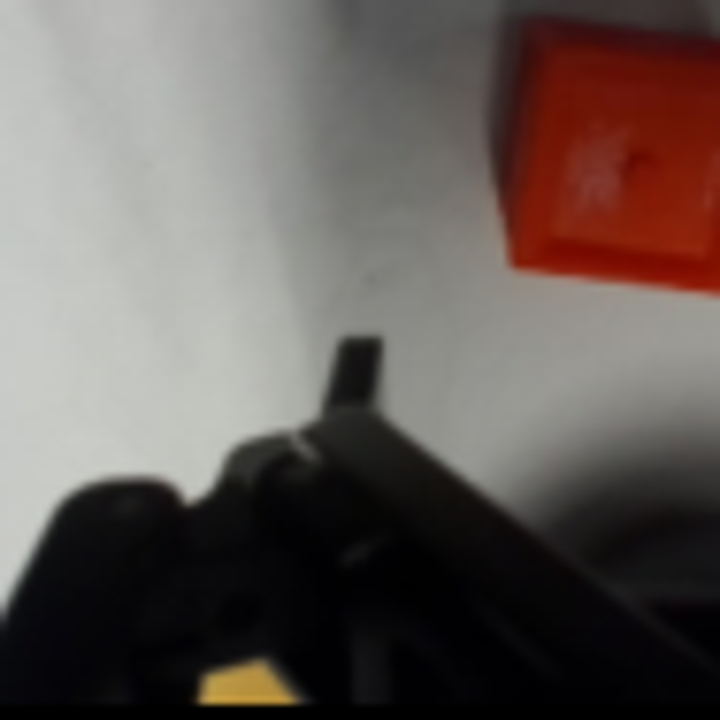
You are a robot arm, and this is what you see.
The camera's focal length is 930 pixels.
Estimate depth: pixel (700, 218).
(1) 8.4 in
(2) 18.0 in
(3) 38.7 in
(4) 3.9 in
(1)
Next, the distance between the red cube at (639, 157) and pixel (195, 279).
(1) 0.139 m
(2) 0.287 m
(1)
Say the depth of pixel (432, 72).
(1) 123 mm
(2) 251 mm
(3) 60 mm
(2)
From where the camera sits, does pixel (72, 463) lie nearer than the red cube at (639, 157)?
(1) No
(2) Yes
(1)
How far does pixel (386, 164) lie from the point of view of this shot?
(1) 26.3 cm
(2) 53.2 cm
(1)
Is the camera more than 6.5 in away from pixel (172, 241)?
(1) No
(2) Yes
(2)
